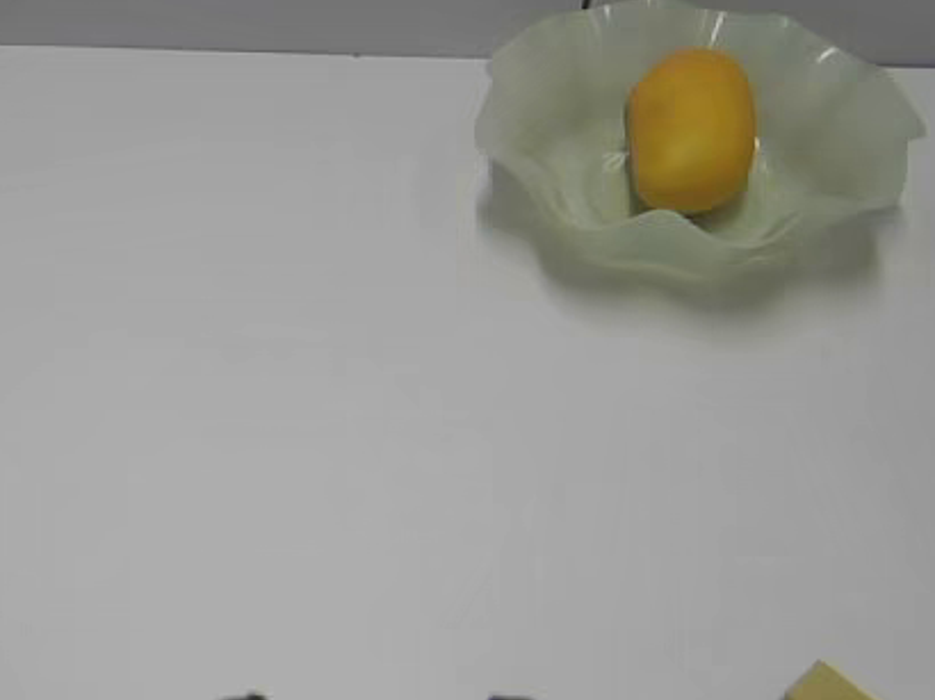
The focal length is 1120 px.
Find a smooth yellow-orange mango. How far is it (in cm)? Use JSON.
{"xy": [689, 115], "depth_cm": 55.1}
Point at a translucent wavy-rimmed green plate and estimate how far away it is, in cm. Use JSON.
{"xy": [835, 119], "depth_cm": 57.8}
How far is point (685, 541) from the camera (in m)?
0.442
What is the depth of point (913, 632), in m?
0.413
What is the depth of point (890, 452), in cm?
47.1
